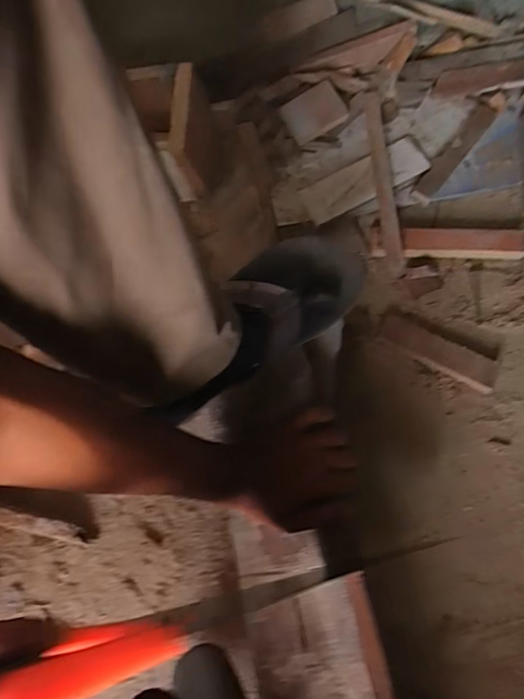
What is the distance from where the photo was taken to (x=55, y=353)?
329 millimetres

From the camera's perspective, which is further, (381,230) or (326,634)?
(381,230)

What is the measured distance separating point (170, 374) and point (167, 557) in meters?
0.284

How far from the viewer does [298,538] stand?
0.458 metres

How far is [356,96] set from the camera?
69.4 cm

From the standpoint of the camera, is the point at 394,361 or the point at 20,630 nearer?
the point at 20,630

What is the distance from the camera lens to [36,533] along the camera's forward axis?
0.550 meters

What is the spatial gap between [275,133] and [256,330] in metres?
0.360

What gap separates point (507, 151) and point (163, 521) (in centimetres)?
68.1

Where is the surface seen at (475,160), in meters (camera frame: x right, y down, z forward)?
(0.300, -0.266, 0.677)

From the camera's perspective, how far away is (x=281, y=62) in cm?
70.5

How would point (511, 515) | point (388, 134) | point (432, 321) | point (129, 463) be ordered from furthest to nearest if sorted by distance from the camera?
point (388, 134), point (432, 321), point (511, 515), point (129, 463)

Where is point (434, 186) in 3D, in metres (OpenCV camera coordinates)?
(0.238, -0.225, 0.663)

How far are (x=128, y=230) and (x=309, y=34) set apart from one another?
59.2cm

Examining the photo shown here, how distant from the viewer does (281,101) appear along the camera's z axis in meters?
0.691

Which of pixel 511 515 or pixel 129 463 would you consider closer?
pixel 129 463

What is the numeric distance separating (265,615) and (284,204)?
497 mm

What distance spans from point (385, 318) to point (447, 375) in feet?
0.337

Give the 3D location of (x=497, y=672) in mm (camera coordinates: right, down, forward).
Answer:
(250, 342, 511)

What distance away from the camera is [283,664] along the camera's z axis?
0.435 m

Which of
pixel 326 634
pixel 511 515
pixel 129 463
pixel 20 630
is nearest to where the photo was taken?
pixel 20 630

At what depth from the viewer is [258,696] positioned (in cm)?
43.3

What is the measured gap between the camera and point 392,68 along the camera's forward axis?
702mm
